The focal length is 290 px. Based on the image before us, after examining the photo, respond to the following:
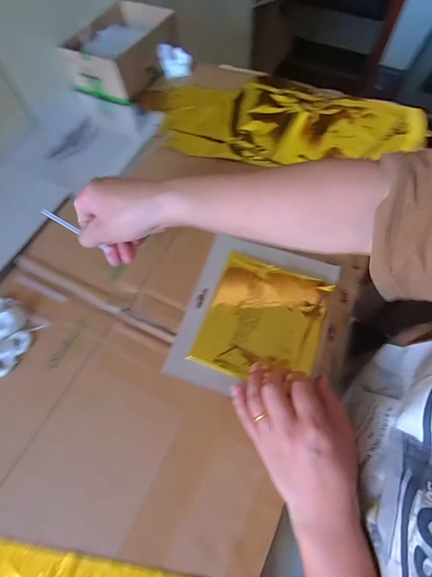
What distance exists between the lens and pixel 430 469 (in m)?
0.20

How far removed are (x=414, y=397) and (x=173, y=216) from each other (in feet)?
0.83

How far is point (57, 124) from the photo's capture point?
0.53 metres

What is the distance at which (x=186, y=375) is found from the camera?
0.32 m

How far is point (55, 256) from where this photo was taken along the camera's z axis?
398 mm

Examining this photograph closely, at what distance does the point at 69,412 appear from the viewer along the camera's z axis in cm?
30.6

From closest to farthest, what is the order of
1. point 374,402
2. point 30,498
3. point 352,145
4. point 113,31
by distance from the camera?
1. point 30,498
2. point 374,402
3. point 352,145
4. point 113,31

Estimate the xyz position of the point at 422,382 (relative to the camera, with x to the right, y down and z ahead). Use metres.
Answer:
(0.164, 0.075, 0.233)

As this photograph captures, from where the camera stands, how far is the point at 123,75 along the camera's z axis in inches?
19.45

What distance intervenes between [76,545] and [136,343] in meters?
0.19

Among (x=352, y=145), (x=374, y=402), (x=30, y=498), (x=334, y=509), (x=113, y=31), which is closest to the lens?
(x=334, y=509)

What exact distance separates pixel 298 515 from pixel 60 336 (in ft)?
1.00

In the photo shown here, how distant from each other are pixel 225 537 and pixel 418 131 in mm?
620

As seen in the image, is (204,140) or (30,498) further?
(204,140)

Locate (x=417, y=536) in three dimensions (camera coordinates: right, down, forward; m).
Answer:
(0.126, 0.155, 0.181)

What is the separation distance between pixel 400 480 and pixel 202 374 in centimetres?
19.0

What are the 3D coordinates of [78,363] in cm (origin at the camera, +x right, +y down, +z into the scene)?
(-15.8, 8.6, 33.2)

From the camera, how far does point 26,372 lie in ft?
1.08

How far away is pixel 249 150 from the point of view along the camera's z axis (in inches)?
18.02

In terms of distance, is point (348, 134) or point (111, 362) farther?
point (348, 134)

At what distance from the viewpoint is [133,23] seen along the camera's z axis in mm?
566

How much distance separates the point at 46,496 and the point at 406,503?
298 mm

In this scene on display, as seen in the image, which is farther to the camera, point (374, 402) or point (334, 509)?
point (374, 402)
